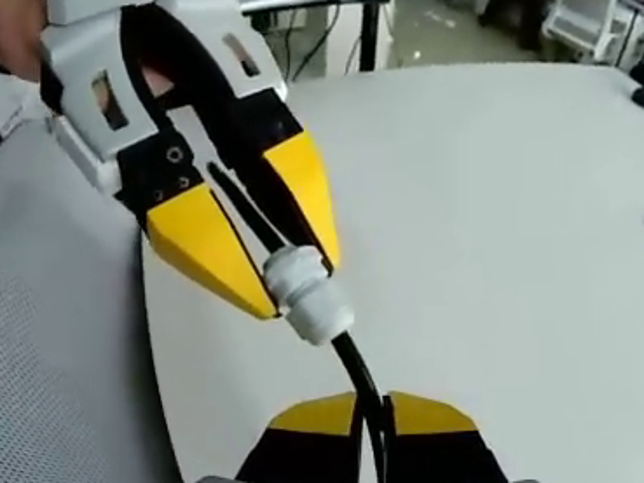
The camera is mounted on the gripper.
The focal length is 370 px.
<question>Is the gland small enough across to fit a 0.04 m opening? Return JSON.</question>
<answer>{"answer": true}</answer>
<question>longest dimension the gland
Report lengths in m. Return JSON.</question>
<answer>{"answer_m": 0.032}</answer>
